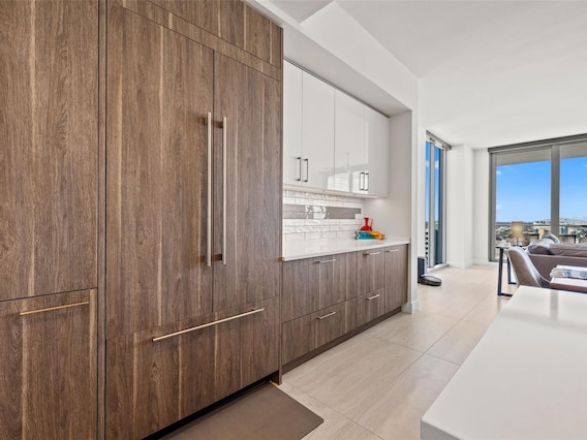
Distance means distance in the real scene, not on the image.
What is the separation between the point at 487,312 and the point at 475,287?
4.53ft

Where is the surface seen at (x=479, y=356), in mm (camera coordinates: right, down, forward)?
(345, 256, 582)

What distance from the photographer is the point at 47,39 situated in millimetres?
1113

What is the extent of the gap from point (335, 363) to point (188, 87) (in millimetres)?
2116

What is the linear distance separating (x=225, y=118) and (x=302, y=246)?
1333mm

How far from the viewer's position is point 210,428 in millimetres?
1578

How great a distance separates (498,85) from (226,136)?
3.76 meters

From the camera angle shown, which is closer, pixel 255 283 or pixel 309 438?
pixel 309 438

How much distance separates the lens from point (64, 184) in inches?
45.4

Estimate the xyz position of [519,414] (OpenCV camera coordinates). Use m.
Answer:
(0.30, 0.26, 0.41)

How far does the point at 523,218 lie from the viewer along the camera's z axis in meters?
6.70

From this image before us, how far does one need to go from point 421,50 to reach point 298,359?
10.0ft

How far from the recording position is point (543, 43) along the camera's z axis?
2.92 meters

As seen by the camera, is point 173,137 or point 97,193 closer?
point 97,193

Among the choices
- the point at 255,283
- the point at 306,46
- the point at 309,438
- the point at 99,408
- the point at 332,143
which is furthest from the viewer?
the point at 332,143

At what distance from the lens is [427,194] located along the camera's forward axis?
5877 millimetres

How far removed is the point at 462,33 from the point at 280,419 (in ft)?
11.0

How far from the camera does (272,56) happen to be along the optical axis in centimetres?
197

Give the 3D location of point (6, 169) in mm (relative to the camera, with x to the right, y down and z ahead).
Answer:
(-1031, -180, 1031)

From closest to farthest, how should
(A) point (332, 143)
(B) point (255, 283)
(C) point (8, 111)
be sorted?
1. (C) point (8, 111)
2. (B) point (255, 283)
3. (A) point (332, 143)

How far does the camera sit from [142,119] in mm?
1357

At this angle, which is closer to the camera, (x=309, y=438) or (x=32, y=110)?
(x=32, y=110)

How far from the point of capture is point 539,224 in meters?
6.46
